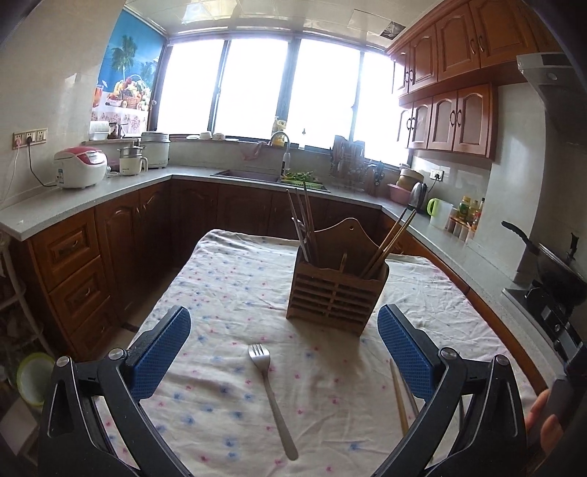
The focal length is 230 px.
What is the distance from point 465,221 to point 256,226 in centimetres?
134.7

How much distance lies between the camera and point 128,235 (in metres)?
1.013

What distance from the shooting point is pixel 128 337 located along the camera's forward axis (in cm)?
95.5

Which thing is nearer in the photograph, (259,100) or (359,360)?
(359,360)

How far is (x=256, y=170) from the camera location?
1.837 metres

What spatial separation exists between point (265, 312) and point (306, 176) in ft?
4.160

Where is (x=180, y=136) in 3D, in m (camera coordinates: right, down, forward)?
(-0.999, -1.023, 1.897)

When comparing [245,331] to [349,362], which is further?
[245,331]

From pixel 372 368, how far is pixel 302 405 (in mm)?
132

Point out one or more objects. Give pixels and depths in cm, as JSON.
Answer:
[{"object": "steel fork", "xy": [270, 389], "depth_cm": 24.7}, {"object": "cloth-covered bench", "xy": [228, 279], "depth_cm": 46.8}, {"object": "slatted wooden utensil holder", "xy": [336, 294], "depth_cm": 34.7}]

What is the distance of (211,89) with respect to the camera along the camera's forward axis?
1.769 metres

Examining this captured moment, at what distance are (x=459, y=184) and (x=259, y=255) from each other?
1.502m

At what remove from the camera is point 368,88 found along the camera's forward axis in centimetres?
170.3

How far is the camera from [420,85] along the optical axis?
1055 millimetres

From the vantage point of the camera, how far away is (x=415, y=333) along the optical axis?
0.256 feet

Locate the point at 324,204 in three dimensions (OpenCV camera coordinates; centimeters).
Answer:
(26.1, -23.0, 139.3)

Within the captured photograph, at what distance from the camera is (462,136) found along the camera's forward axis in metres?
0.851

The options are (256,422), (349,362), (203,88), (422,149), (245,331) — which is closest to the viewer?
(256,422)
